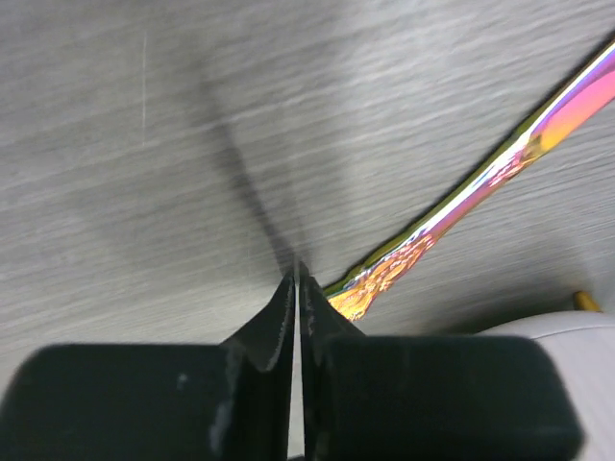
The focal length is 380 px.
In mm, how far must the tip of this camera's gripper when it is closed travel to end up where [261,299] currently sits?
20

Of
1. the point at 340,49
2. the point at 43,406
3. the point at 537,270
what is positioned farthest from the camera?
the point at 537,270

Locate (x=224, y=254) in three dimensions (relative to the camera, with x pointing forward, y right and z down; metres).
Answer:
(0.134, -0.030, 0.008)

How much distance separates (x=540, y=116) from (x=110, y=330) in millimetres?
176

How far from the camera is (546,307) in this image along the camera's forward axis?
20.8 centimetres

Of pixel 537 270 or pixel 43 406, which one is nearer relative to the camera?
pixel 43 406

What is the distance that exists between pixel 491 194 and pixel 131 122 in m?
0.12

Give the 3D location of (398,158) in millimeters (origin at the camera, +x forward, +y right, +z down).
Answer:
(116, 28, -23)

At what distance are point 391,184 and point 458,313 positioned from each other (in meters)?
0.11

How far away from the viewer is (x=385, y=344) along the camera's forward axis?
0.03 meters

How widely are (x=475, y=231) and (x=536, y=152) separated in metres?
0.04

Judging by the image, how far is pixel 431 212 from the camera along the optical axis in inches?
5.32

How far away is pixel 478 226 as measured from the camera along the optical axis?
0.15 m

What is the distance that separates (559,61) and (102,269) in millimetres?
153

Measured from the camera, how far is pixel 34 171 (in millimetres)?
99

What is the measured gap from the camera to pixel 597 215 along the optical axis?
154 millimetres

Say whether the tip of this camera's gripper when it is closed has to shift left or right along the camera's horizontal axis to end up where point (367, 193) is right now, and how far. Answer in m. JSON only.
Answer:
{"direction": "right", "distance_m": 0.023}

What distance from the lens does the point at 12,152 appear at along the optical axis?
0.308 ft

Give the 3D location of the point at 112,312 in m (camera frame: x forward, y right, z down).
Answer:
(0.147, -0.077, 0.032)

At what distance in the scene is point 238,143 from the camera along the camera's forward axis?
10.3cm

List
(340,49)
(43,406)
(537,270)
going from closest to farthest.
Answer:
(43,406) → (340,49) → (537,270)

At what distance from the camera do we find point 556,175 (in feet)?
0.43

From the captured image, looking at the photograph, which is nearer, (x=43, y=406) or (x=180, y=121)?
(x=43, y=406)

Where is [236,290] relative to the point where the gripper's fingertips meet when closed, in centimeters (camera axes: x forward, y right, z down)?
(0.1, -2.5, 0.5)

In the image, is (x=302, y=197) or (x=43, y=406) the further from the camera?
(x=302, y=197)

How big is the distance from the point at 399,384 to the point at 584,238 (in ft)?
0.58

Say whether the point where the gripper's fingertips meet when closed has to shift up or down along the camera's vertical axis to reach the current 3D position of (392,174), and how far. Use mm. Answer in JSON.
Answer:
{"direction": "up", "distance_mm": 37}
